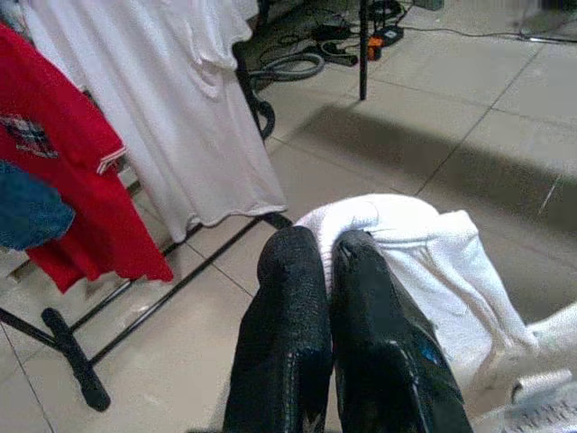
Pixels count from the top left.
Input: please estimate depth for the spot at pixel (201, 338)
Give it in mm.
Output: 923
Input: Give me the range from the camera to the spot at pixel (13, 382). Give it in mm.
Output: 953
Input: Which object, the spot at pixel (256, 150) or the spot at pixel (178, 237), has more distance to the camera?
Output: spot at pixel (178, 237)
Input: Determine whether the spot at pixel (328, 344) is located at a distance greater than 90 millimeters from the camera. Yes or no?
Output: No
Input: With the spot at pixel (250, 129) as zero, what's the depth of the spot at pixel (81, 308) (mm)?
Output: 164
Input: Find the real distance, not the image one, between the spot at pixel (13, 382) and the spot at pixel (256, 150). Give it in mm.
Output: 875
